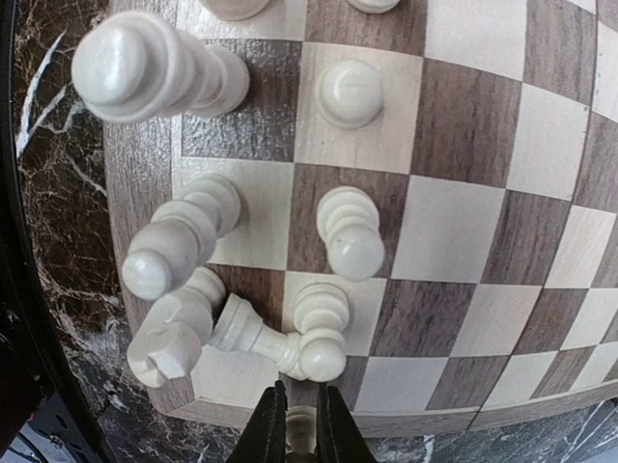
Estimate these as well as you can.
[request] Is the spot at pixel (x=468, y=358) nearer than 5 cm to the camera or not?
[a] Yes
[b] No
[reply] b
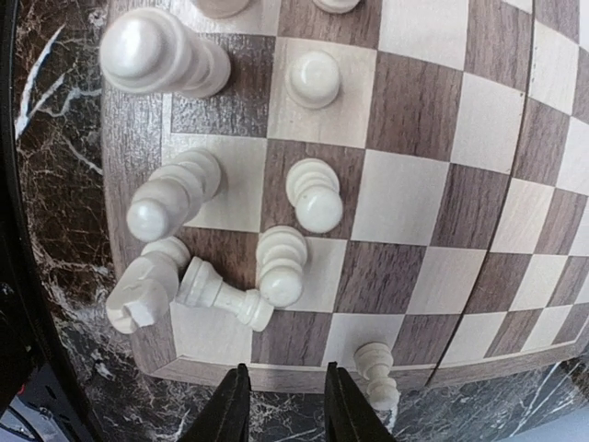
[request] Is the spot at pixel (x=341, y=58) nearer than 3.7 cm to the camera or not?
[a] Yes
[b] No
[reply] b
